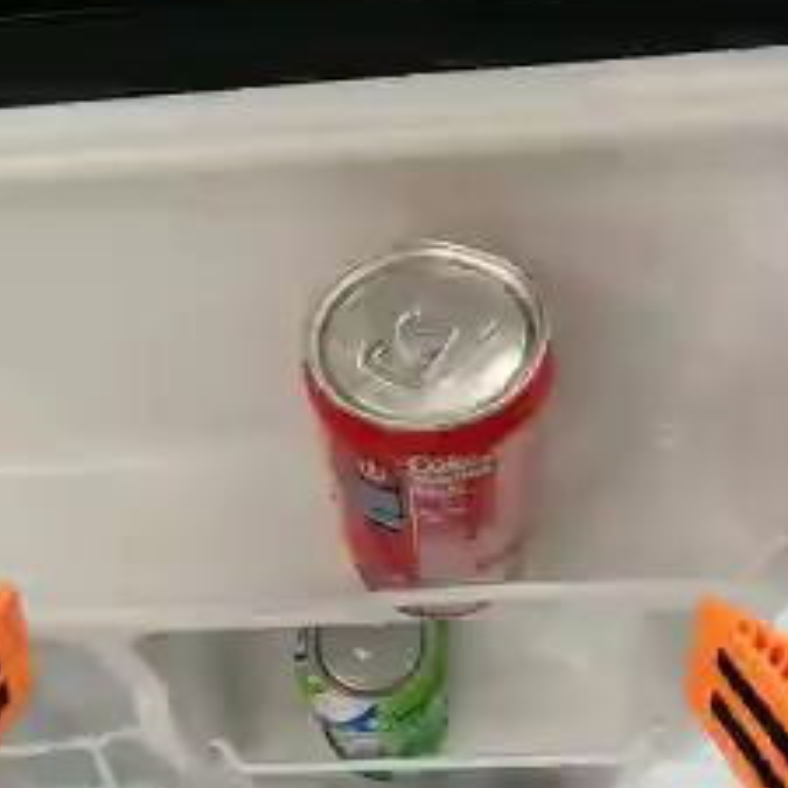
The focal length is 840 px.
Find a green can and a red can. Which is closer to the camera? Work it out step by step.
Green can: at (372, 677), depth ~ 32.8 cm
Red can: at (425, 344), depth ~ 18.1 cm
Depths: 18.1 < 32.8
Closer to the camera: red can
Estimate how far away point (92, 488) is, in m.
0.274
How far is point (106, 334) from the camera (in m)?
0.233
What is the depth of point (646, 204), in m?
0.198
